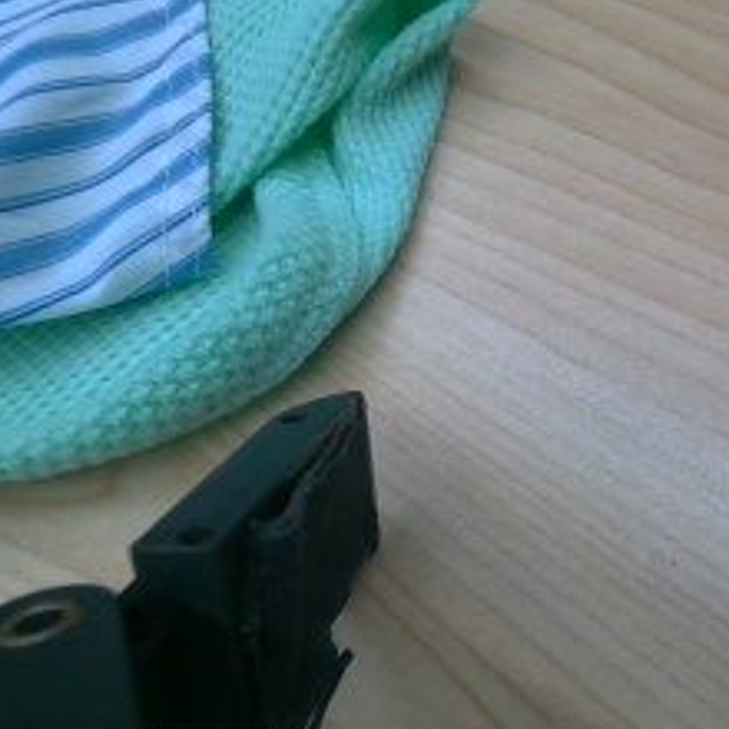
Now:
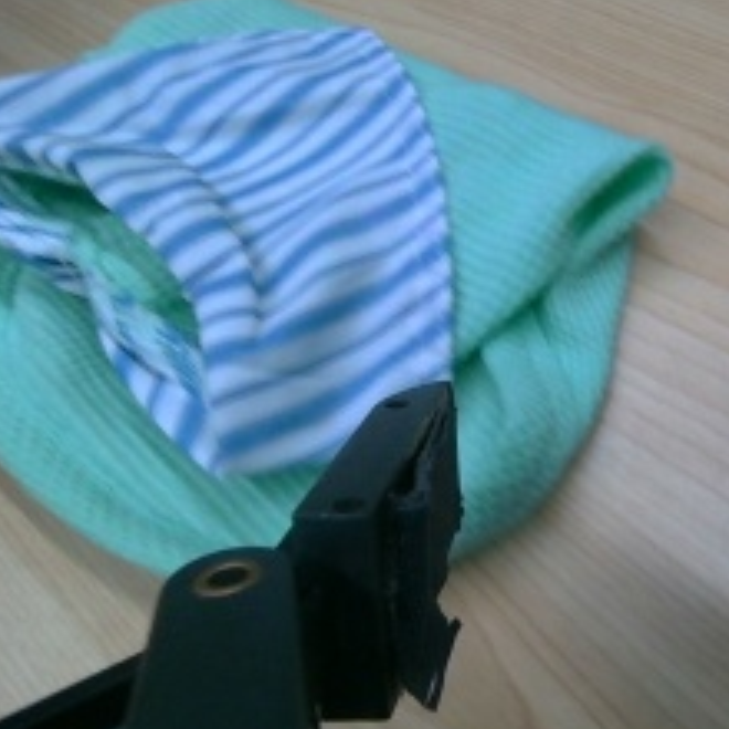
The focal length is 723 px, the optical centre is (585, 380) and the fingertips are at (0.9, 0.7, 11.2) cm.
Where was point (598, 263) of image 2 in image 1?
[400, 91]
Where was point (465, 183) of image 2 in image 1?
out of view
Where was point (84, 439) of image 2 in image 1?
out of view
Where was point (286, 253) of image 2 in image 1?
out of view
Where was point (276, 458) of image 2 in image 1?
out of view
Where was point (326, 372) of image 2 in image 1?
[39, 213]
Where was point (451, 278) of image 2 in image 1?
[211, 106]
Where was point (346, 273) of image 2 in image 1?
[68, 95]
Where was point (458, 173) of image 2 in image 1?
out of view
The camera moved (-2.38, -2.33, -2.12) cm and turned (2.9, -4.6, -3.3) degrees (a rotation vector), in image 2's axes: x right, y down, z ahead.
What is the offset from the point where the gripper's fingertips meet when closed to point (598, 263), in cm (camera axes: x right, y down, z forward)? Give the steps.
Match in image 1: (400, 91)
Lens distortion: small
Corrected for the turn = (400, 91) rotated by (-2.9, 4.6, 3.3) degrees = (479, 129)
Parallax in y = 129 − 263 = -134 px
Pixels from centre = 129 − 380 = -251 px
Depth = (focal length × move down − pixels from centre × move ahead) ÷ parallax = (723 × (-2.33) − (-251) × (-2.12)) ÷ (-134) = (-1684.59 − 532.12) ÷ (-134) = -2216.71 ÷ (-134) = 16.5 cm
Right of the camera = (x − centre x) × depth ÷ focal length = (598 − 585) × 16.5 ÷ 723 = 0.3 cm
Down from the camera = (y − centre y) × depth ÷ focal length = (263 − 380) × 16.5 ÷ 723 = -2.7 cm
Offset = (right, down, depth) − fingertips = (0.3, -2.7, 16.5) − (0.9, 0.7, 11.2) = (-0.6, -3.4, 5.3) cm
Between the fingers? no
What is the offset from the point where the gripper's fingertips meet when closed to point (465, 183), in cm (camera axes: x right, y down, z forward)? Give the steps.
Match in image 1: out of view, so can't triangulate
Estimated depth ≈ 16.3 cm
Right of the camera = (x − centre x) × depth ÷ focal length = (465 − 585) × 16.3 ÷ 723 = -2.7 cm
Down from the camera = (y − centre y) × depth ÷ focal length = (183 − 380) × 16.3 ÷ 723 = -4.4 cm
Offset = (right, down, depth) − fingertips = (-2.7, -4.4, 16.3) − (0.9, 0.7, 11.2) = (-3.6, -5.1, 5.1) cm
Between the fingers? no
